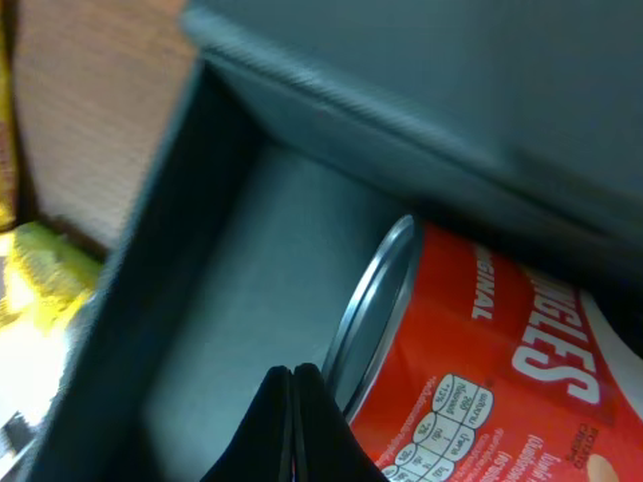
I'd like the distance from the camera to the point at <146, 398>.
Roughly 0.158 meters.
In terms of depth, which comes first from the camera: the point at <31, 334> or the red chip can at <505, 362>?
The closer one is the red chip can at <505, 362>.
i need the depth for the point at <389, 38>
The camera is 0.075 meters from the point at <389, 38>.
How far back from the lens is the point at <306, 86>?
It's roughly 0.073 meters from the lens.
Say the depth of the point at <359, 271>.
That's 0.155 meters.
